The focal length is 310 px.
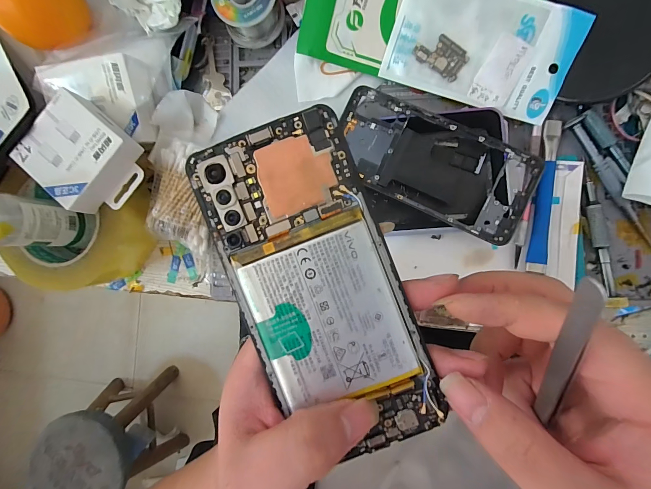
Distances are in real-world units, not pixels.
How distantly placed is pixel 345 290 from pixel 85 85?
0.28 meters

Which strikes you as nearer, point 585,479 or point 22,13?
point 585,479

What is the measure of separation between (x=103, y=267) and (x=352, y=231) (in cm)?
24.3

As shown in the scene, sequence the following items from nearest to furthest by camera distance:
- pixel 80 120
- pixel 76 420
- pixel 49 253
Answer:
pixel 80 120, pixel 49 253, pixel 76 420

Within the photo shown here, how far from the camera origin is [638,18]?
22.6cm

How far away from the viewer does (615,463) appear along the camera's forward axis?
0.11m

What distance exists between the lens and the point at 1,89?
0.856ft

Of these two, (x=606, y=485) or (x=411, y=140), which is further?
(x=411, y=140)

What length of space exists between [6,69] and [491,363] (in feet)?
1.37

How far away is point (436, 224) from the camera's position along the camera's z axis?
0.24 meters

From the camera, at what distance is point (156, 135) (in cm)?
27.6

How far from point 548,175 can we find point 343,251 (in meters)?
0.21

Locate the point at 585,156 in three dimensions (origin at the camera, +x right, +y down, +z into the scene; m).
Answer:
(0.215, -0.073, 0.253)

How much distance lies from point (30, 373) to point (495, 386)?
1642mm

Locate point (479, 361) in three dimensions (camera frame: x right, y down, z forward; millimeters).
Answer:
(68, 51, 134)

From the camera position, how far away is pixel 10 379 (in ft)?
3.81

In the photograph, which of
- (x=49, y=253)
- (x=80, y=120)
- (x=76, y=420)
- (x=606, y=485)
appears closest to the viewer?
(x=606, y=485)

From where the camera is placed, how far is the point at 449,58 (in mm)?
250

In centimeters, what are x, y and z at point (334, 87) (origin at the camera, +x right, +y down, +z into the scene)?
(0.8, -14.1, 27.4)

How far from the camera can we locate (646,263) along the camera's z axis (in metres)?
0.25

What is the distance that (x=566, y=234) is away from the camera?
0.25m

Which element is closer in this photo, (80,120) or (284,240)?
(284,240)
